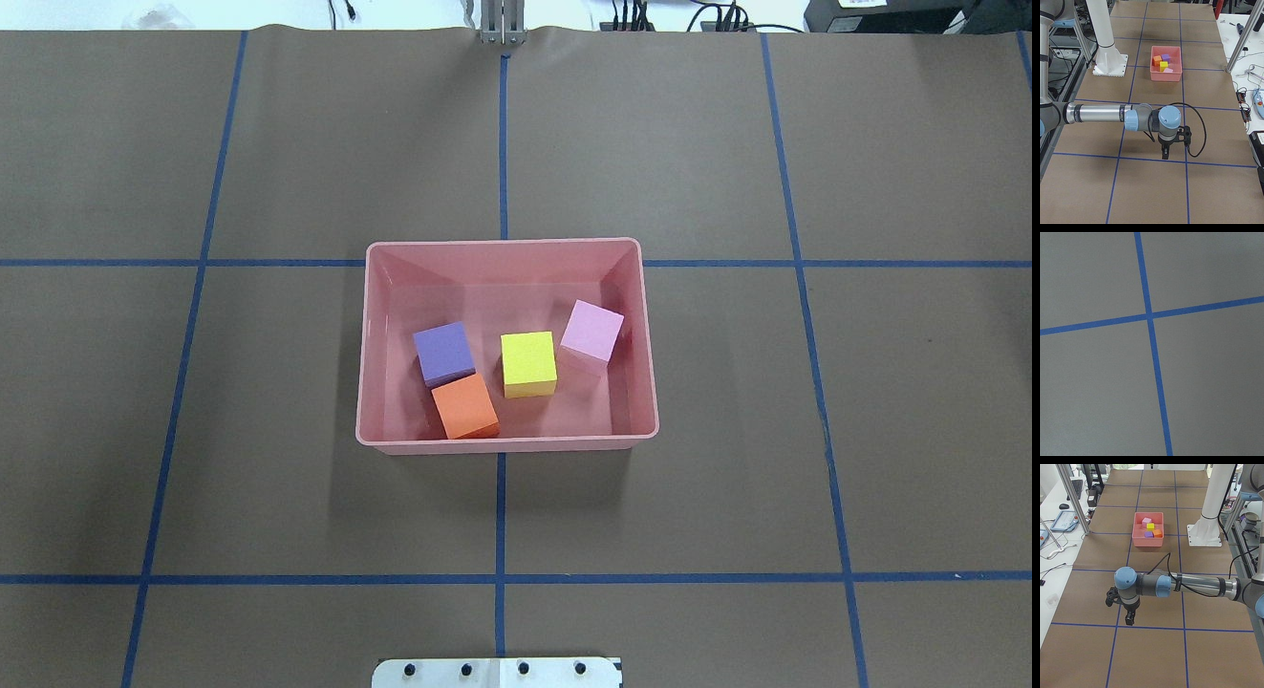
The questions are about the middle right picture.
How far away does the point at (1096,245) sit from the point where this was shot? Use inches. 13.9 inches
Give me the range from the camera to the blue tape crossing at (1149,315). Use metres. 0.354 metres
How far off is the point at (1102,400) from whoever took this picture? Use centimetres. 35.7 centimetres
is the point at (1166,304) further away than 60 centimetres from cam No
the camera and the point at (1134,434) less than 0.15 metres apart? No
